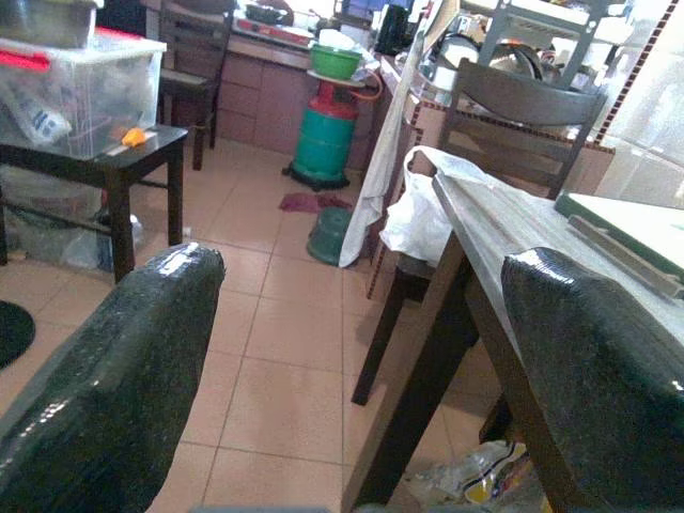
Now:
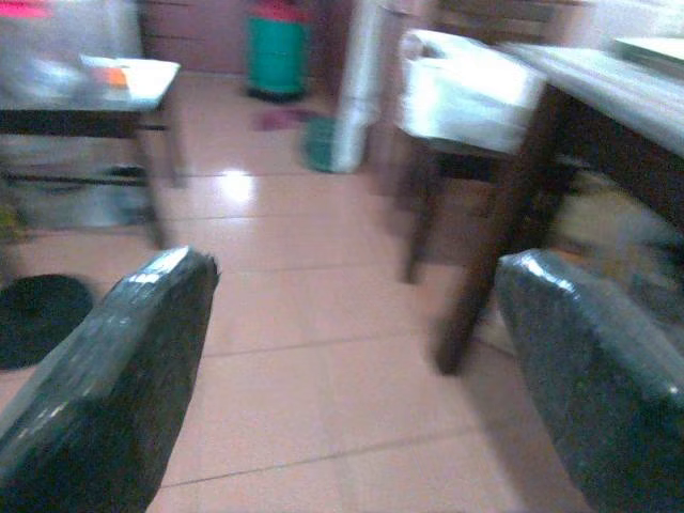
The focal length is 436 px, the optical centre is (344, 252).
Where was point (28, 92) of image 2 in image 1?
[31, 133]
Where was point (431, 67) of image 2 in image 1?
[420, 182]
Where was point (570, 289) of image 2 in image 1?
on the gripper
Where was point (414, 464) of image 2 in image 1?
out of view
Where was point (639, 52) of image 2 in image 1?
[586, 212]
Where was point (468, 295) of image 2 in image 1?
[377, 443]
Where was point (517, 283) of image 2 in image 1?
on the gripper
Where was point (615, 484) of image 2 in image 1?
on the gripper
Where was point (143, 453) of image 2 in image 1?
on the gripper
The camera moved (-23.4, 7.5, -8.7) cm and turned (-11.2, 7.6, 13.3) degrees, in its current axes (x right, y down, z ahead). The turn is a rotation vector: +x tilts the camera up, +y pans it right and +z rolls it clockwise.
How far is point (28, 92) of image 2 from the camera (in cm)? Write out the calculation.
Same point in image 1: (31, 133)
Lens distortion: small
With the camera's turn undone = (31, 133) rotated by (11.2, -7.6, -13.3) degrees = (-126, 115)
Disparity in x = -126 - 28 = -154 px
Pixels from centre = -126 - 344 = -470 px
Depth = (focal length · move right - pixels from centre · move ahead) / disparity = (436 · (-23.4) - (-470) · (-8.7)) / (-154) = (-10202.4 - 4089) / (-154) = -14291.4 / (-154) = 92.8 cm
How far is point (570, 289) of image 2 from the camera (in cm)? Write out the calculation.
Same point in image 1: it moves with the camera, so can't triangulate
Depth by eye ≈ 7.5 cm
